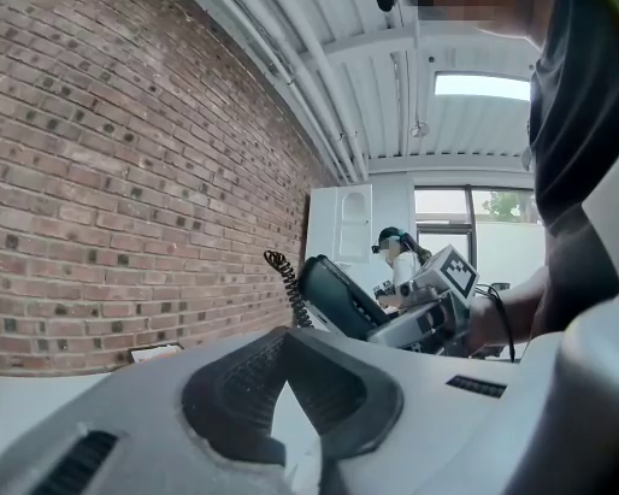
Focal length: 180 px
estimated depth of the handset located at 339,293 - 0.207 m
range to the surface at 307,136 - 1.759 m
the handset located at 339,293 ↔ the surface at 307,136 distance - 1.986 m
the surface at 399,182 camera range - 2.666 m
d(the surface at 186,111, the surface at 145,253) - 0.637 m
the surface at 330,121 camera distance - 1.501 m
